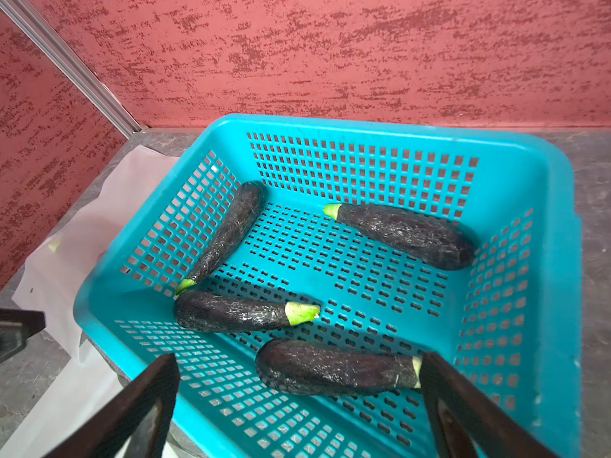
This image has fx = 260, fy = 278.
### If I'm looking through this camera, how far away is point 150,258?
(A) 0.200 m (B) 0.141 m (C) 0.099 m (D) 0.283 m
(D) 0.283 m

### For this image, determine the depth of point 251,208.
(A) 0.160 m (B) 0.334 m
(B) 0.334 m

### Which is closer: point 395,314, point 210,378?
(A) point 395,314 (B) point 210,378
(B) point 210,378

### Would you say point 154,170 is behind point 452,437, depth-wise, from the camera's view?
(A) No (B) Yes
(B) Yes

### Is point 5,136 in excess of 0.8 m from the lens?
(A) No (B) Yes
(A) No

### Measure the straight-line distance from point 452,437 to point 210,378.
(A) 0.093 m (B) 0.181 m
(B) 0.181 m

